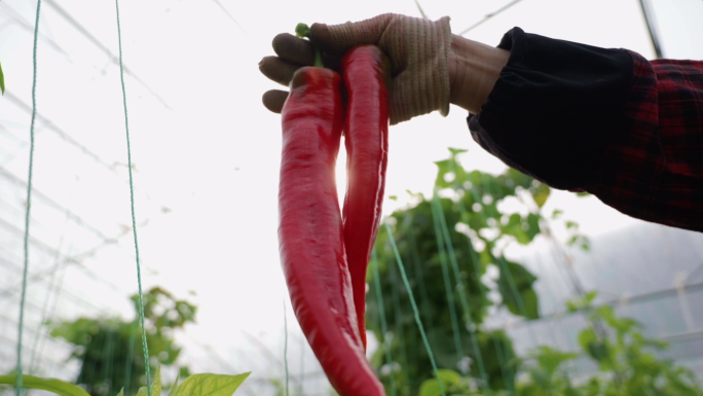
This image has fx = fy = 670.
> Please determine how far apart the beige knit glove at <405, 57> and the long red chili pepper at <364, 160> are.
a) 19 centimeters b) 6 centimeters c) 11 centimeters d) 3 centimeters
c) 11 centimeters
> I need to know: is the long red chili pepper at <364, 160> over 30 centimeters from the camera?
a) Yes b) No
a) Yes
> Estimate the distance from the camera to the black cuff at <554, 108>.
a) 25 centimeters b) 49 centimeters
b) 49 centimeters
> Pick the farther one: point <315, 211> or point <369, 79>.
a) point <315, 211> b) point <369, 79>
b) point <369, 79>
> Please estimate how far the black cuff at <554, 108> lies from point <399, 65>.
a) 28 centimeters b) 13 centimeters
b) 13 centimeters
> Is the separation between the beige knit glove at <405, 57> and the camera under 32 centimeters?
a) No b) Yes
a) No
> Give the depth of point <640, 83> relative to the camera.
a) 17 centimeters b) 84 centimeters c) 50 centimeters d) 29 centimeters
c) 50 centimeters
